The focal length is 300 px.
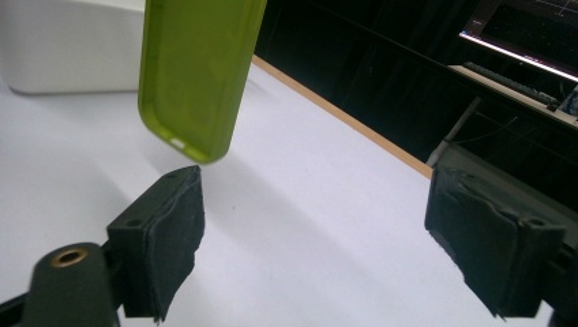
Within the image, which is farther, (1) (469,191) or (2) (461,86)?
(2) (461,86)

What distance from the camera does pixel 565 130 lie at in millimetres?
865

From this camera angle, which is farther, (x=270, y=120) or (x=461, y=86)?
(x=461, y=86)

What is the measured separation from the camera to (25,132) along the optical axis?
0.242 m

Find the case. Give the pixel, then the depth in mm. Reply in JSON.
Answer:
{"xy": [194, 75], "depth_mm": 174}

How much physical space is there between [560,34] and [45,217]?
173.0 cm

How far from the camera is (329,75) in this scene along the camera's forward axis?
1.619 metres

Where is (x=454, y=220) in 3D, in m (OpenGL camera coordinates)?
(0.048, -0.016, -0.085)

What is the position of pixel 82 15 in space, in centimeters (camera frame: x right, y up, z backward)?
(-18.5, 13.3, -26.5)

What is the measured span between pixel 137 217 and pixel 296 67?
5.684 ft

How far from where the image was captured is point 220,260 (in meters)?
0.209

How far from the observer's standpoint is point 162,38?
178 millimetres

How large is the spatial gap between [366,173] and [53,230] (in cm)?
31.7

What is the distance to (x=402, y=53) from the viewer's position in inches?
42.58

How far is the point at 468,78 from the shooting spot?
3.213ft

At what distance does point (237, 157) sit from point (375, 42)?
101.9cm

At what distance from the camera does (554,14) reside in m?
1.210

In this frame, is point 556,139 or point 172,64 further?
point 556,139
